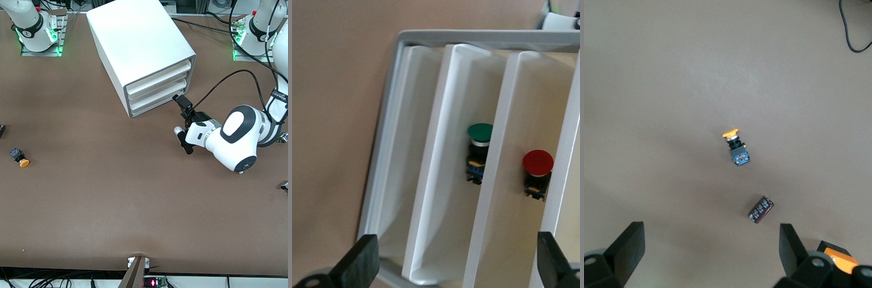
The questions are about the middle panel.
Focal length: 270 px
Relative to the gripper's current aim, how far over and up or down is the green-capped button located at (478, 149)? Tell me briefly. About 1.4 cm right and 3.1 cm up.
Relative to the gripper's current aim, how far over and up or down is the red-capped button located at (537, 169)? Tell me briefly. About 8.7 cm right and 0.6 cm up.
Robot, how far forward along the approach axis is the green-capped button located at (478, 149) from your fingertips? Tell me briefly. That'd be 17.9 cm.
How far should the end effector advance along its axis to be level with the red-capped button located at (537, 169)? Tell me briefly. About 17.8 cm, forward only.
